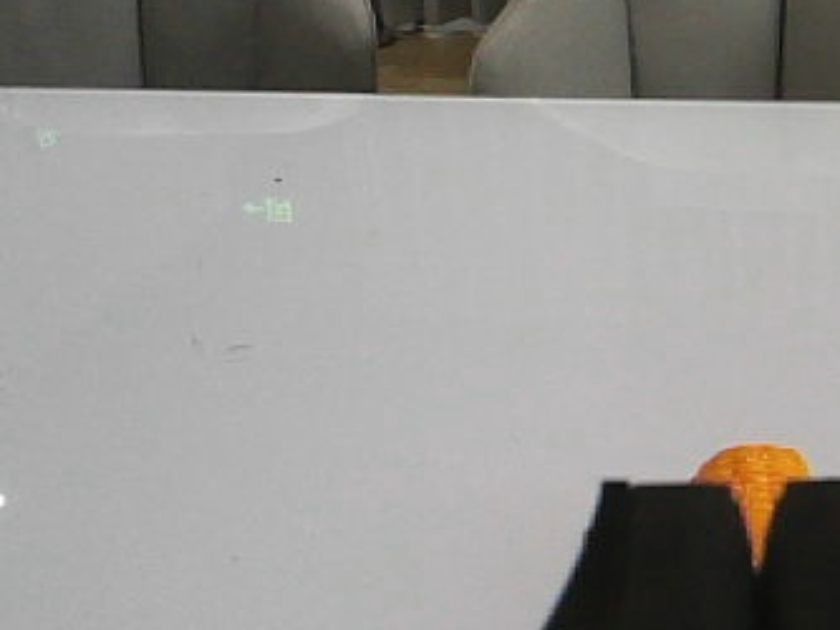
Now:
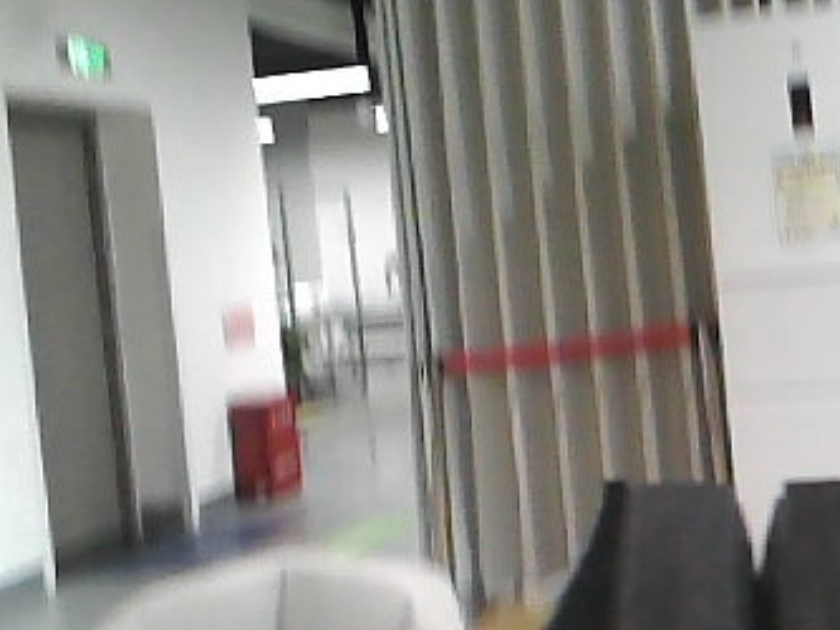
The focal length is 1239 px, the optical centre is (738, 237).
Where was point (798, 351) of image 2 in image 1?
out of view
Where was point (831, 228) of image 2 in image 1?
out of view
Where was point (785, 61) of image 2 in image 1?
out of view
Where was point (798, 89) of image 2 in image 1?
out of view
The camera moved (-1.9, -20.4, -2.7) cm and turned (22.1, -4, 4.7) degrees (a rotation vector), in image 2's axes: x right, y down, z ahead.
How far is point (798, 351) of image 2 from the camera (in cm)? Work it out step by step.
Same point in image 1: out of view, so can't triangulate
Depth by eye ~ 317.6 cm
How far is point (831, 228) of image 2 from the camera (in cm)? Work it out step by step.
Same point in image 1: out of view, so can't triangulate
Depth by eye ~ 313.9 cm
